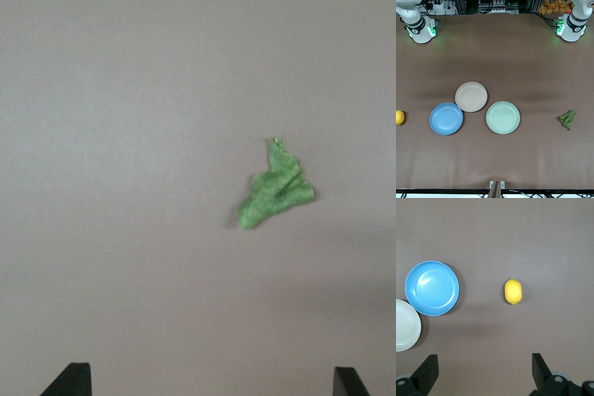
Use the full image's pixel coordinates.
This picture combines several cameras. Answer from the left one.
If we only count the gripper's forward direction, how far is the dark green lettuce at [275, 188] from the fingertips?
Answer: 0.394 m from the fingertips.
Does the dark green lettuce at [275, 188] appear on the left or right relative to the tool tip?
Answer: Right, no doubt.
